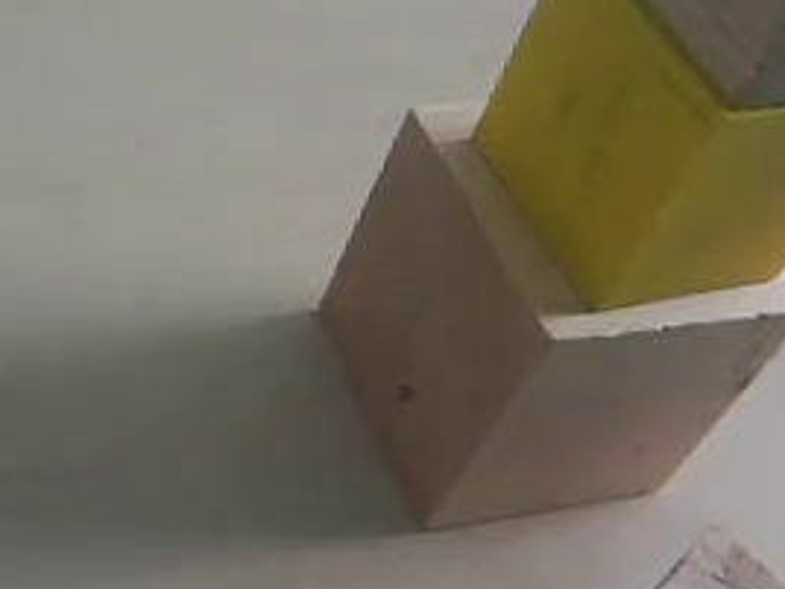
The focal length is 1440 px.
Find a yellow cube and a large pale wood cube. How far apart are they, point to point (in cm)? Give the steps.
Yellow cube: at (657, 191), depth ≈ 30.6 cm
Large pale wood cube: at (514, 399), depth ≈ 33.6 cm
Difference across the image ≈ 5.2 cm
Depth difference = 33.6 − 30.6 = 3.0 cm
Straight-line distance = √(difference across the image² + depth difference²) = √(5.2² + 3.0²) = 6.0 cm
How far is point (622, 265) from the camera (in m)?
0.319
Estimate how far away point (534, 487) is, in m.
0.378
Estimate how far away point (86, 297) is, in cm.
39.2
